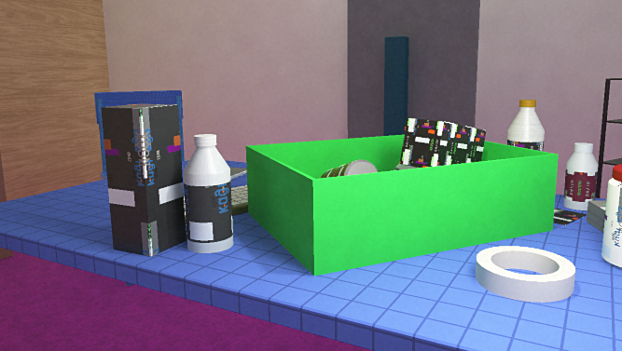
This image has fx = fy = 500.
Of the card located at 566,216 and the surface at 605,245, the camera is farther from the card located at 566,216.
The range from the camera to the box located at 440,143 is 751 mm.
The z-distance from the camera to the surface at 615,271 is 610 mm.
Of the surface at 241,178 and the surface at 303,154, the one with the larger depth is the surface at 241,178.
